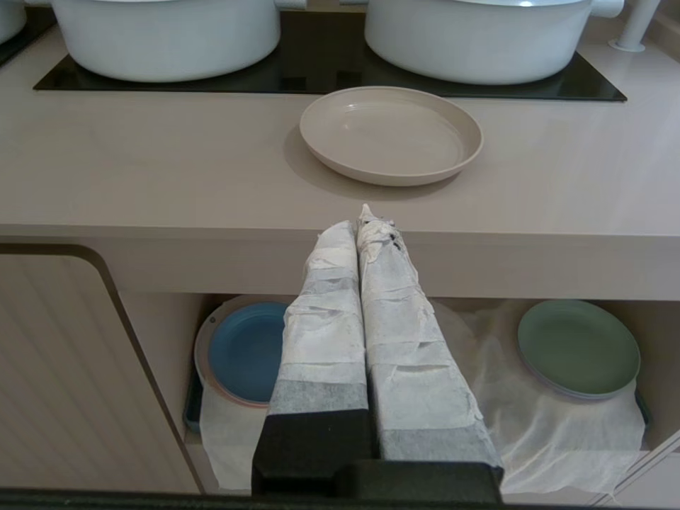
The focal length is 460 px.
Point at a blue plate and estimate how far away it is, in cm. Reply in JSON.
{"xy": [246, 344], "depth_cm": 80.3}
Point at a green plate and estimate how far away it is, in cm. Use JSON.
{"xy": [576, 342], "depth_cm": 80.6}
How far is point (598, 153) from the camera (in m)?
0.508
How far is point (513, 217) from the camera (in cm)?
42.2
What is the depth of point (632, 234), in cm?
40.9
